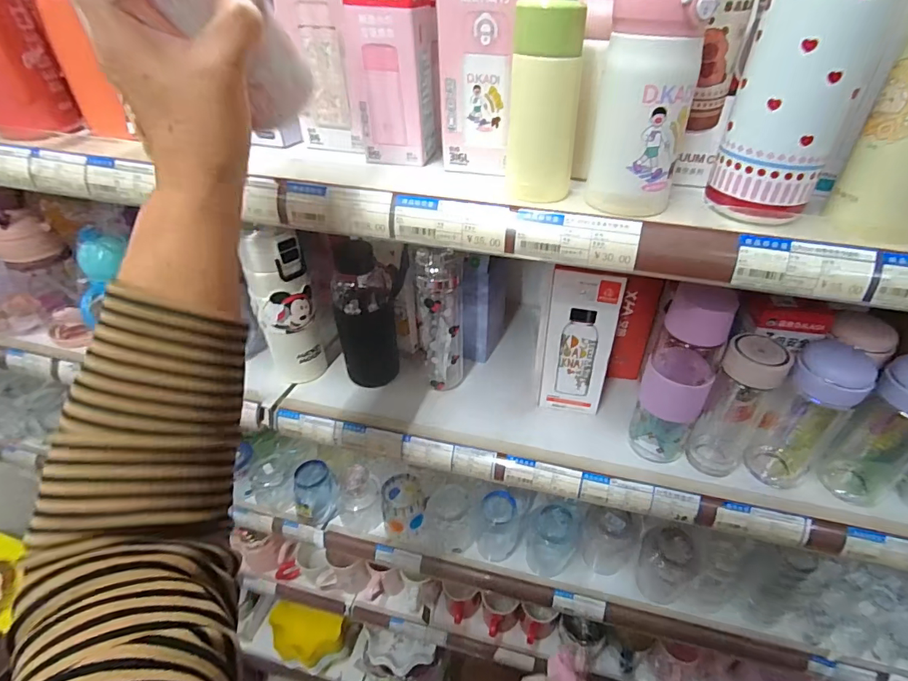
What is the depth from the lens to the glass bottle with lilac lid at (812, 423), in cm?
48.4
